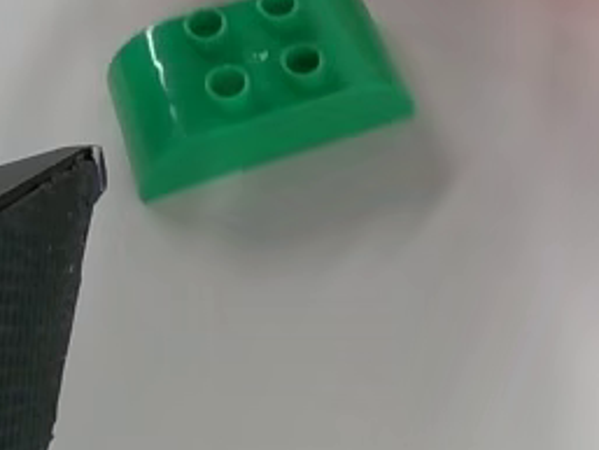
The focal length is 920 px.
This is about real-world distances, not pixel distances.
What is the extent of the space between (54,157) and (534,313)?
0.12 meters

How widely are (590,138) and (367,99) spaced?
52 mm

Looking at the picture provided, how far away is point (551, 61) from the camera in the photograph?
21.2 centimetres

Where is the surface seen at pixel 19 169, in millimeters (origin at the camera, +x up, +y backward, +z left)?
(6, -93, 27)

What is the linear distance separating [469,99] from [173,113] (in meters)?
0.07

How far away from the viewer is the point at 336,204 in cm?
19.8

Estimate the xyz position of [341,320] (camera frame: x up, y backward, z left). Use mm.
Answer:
(-18, -187, -9)

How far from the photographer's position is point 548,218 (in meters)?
0.19

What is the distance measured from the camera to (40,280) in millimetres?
88

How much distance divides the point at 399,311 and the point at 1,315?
11.7 cm

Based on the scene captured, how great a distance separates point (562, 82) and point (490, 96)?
0.70 inches

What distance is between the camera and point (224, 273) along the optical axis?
0.19 metres

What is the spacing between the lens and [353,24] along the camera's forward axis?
0.649ft

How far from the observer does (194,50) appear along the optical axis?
7.60 inches

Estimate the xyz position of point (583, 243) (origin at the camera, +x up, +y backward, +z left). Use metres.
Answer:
(-0.004, -0.191, -0.060)

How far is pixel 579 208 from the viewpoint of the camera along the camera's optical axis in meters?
0.20

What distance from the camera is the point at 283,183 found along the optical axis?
0.20 m

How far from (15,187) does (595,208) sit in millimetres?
141
